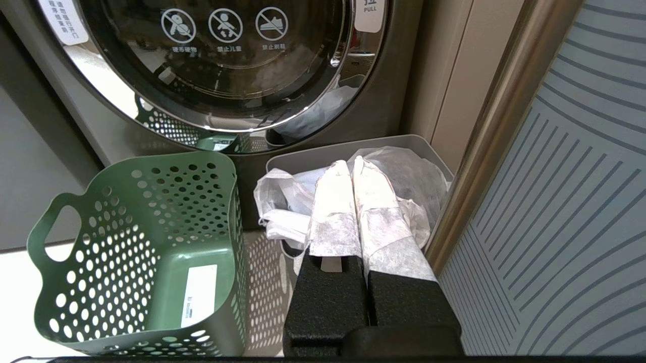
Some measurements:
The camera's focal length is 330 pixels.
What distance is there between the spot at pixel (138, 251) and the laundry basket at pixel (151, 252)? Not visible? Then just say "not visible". roughly 5.3 centimeters
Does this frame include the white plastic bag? yes
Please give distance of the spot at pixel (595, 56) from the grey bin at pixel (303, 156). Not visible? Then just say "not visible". roughly 53.7 centimeters
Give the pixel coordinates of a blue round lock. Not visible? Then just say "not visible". not visible
